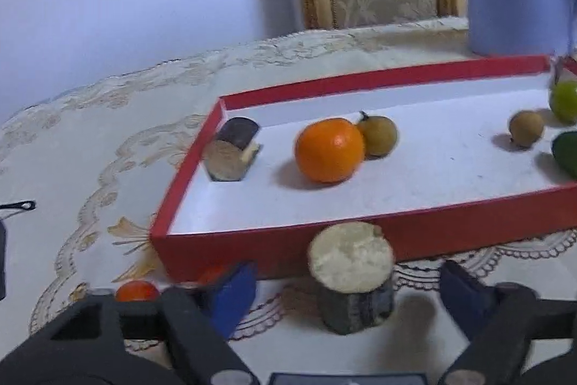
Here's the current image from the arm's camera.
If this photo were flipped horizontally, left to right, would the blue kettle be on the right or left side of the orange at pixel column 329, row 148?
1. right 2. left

2

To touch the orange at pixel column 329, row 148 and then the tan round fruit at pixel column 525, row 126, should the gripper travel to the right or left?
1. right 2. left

1

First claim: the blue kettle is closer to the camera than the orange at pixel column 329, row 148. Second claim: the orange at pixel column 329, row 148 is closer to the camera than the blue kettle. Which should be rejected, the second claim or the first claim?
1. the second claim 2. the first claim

2

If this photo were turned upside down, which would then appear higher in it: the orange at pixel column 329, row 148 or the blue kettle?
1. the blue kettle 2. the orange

2

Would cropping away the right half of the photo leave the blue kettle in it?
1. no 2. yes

1

